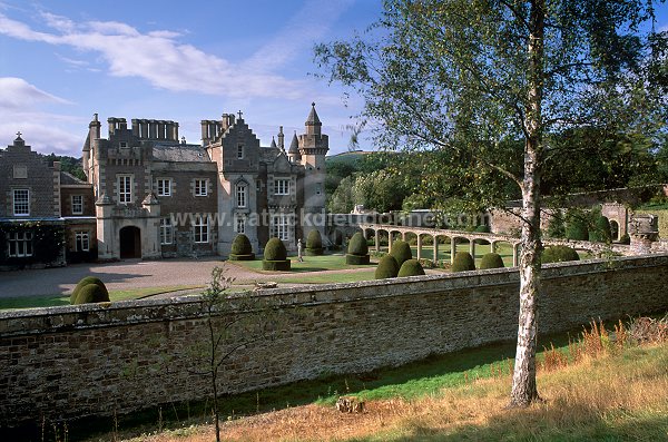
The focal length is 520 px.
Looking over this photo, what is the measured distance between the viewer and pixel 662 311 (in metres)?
17.1

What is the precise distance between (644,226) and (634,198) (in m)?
12.1

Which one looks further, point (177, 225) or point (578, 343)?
point (177, 225)

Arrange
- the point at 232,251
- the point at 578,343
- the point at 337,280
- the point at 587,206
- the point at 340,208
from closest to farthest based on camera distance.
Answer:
the point at 587,206, the point at 578,343, the point at 337,280, the point at 232,251, the point at 340,208

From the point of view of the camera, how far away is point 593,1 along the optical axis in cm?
749

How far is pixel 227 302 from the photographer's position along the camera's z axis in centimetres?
988

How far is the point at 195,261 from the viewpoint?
31500mm

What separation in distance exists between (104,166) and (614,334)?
28321mm

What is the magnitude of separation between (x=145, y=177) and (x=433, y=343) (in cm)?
2504

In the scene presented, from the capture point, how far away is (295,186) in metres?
37.2

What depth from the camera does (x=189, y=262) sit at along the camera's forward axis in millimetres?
30906

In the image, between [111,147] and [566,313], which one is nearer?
[566,313]

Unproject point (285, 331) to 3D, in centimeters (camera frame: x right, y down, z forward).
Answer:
(-102, 231, 1095)

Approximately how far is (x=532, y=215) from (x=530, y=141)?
110cm

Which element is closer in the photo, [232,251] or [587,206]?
[587,206]

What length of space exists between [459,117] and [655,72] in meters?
2.66

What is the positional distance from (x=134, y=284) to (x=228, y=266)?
718 centimetres

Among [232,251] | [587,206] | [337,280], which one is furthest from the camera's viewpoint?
[232,251]

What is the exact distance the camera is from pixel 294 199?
37.0 metres

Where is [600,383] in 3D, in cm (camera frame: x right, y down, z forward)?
(416, 254, 814)

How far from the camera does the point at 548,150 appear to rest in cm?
792

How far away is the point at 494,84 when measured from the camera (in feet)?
23.7

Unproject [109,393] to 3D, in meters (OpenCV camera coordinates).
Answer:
(-4.02, 3.09, 9.34)
